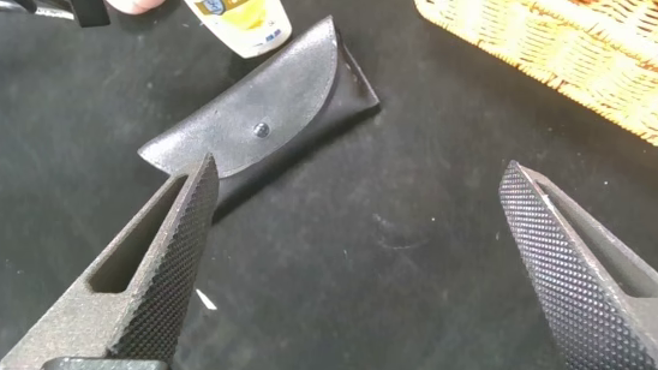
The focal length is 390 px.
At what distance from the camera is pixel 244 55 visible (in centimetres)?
31.5

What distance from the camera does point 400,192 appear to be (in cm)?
26.6

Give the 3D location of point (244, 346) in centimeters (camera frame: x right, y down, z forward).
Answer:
(-5.6, 10.7, 25.5)

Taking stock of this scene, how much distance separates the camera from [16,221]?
0.338 m

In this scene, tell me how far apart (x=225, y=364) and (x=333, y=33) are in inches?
9.11

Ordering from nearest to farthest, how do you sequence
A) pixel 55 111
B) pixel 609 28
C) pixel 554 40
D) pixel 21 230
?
1. pixel 609 28
2. pixel 554 40
3. pixel 21 230
4. pixel 55 111

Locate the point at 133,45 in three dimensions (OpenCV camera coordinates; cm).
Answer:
(-18.1, -13.0, 36.2)

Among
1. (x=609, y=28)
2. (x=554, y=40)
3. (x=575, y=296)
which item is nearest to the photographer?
(x=575, y=296)

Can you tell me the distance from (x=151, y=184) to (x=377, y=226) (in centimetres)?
18.5

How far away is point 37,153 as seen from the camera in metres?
0.353

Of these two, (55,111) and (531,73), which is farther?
(55,111)

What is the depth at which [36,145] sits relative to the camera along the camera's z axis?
1.168 ft

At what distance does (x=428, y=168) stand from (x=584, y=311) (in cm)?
19.0

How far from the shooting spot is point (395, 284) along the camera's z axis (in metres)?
0.250

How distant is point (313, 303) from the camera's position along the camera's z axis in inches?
9.98

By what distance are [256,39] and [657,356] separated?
293 mm

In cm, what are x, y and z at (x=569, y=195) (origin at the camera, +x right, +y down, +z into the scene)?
(15.1, 0.6, 24.2)

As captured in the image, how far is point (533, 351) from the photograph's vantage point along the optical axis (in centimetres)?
22.3

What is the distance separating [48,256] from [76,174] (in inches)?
2.81

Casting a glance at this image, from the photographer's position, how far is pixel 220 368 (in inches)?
10.04

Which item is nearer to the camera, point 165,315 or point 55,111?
point 165,315

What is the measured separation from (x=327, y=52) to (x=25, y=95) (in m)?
0.314

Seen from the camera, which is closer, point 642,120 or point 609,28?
point 609,28
